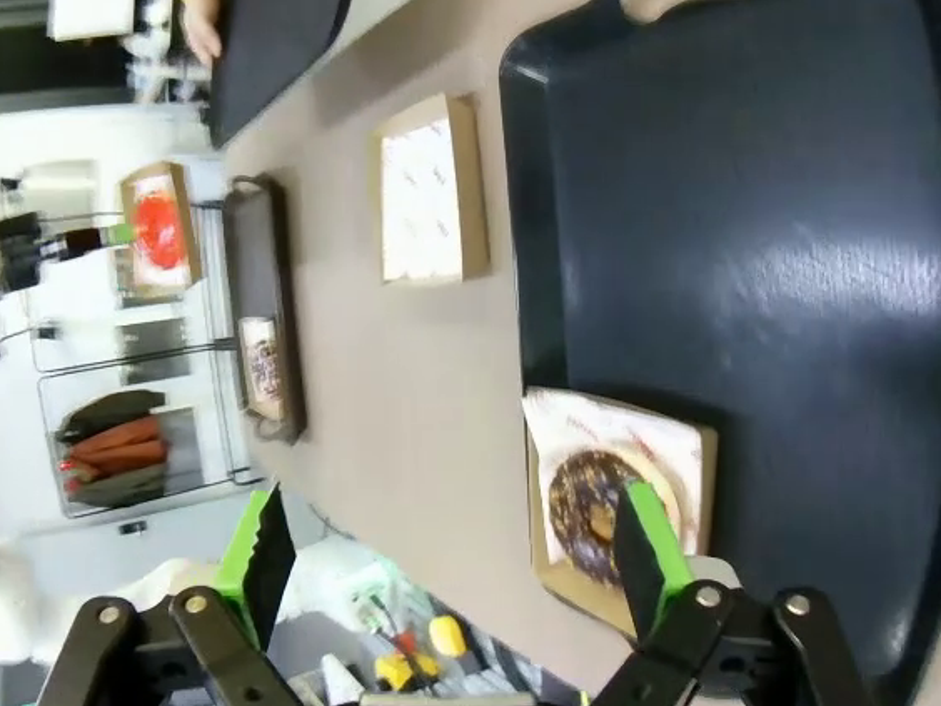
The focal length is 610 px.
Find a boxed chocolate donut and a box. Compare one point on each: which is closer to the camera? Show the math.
Boxed chocolate donut: pixel (591, 443), depth ~ 35.7 cm
Box: pixel (427, 162), depth ~ 50.6 cm
Compare the depths: 35.7 < 50.6
Closer: boxed chocolate donut
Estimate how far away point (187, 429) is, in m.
4.040
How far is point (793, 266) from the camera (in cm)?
26.2
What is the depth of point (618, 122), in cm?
33.8
